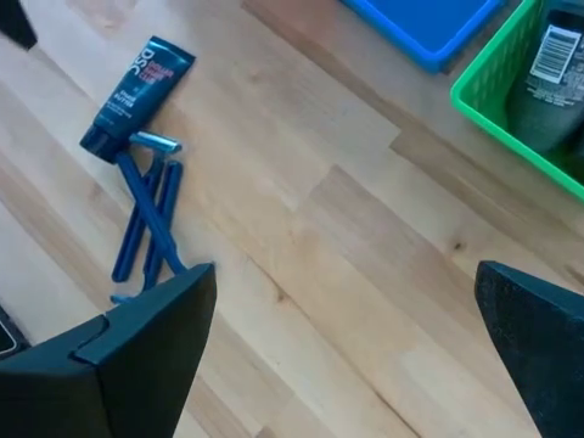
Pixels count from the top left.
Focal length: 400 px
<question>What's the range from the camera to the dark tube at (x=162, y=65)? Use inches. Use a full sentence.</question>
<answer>From the lens, the dark tube at (x=162, y=65) is about 11.7 inches away.</answer>
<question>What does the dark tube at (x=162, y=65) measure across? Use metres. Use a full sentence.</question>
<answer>The real width of the dark tube at (x=162, y=65) is roughly 0.034 metres.</answer>
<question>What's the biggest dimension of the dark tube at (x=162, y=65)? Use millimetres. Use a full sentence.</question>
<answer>The longest measurement of the dark tube at (x=162, y=65) is around 100 millimetres.</answer>
